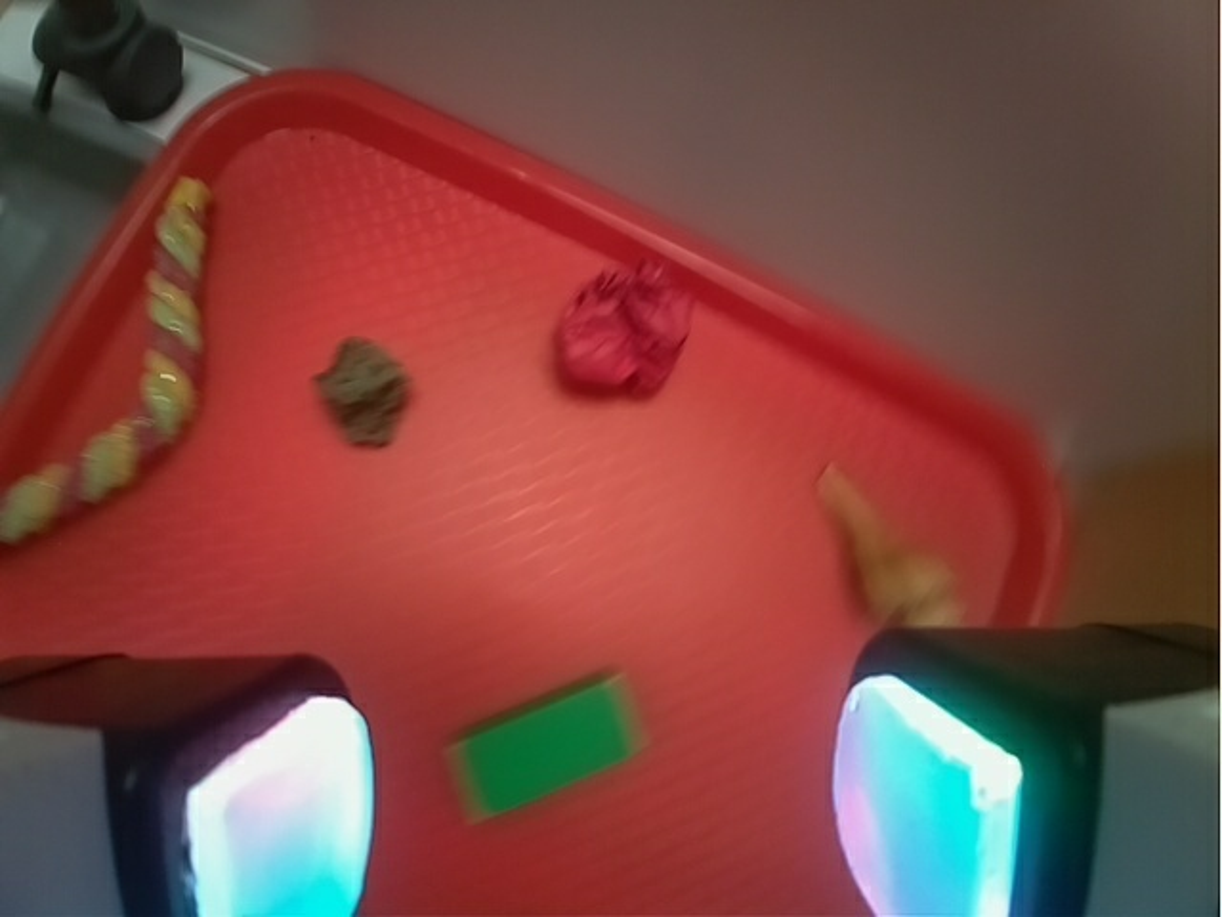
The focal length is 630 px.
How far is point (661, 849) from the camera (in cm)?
25.0
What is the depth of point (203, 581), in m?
0.235
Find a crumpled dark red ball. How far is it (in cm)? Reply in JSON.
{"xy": [619, 333], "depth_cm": 27.0}
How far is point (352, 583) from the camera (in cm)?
24.4
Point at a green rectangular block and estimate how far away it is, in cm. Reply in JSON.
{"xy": [547, 747], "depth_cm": 24.3}
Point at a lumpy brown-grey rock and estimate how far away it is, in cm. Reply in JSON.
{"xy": [365, 390], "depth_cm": 25.1}
